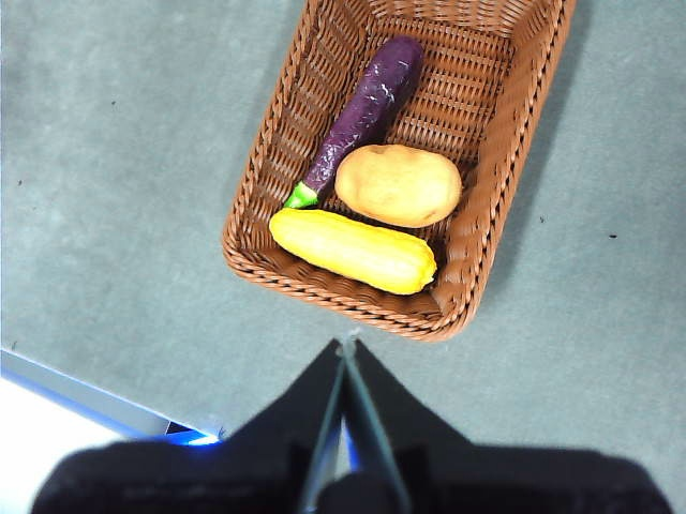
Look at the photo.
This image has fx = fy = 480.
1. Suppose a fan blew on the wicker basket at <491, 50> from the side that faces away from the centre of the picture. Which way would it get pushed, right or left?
Left
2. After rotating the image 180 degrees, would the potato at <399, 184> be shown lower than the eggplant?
No
